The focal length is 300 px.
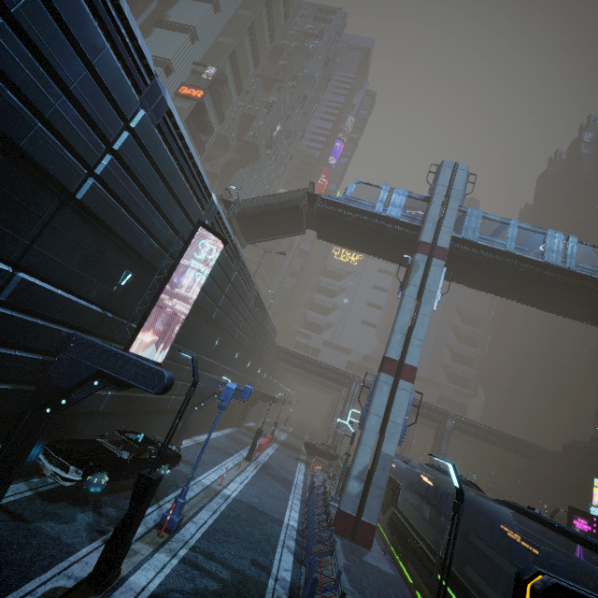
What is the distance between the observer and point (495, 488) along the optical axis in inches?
1714

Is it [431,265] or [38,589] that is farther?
[431,265]

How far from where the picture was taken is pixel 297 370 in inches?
2360

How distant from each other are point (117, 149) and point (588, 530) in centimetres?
3100

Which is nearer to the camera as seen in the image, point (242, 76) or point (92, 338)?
point (92, 338)

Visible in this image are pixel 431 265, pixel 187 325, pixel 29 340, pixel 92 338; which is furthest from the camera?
pixel 431 265

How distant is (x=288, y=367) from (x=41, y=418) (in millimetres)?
52509

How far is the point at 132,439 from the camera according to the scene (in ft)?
37.3

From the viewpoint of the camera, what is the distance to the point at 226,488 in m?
16.4

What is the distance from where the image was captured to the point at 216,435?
90.8ft

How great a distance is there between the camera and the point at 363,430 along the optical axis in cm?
1791

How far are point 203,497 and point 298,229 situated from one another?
877 inches

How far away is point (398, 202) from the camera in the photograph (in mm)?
24469

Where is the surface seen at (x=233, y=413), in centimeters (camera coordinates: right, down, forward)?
(-749, 1302, 3400)

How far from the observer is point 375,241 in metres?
25.9

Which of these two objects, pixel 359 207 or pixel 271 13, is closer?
pixel 359 207

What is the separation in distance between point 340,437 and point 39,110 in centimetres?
4401

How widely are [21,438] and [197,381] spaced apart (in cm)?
535

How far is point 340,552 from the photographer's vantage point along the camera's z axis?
1420 cm

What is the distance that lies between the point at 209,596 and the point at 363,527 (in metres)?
10.7

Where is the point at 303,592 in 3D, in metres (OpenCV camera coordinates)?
(0.13, 9.34, 9.50)

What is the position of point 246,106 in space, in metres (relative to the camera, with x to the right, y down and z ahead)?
(-9.66, -35.29, 54.69)

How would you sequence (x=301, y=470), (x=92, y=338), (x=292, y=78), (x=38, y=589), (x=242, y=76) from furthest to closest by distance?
(x=292, y=78), (x=242, y=76), (x=301, y=470), (x=92, y=338), (x=38, y=589)
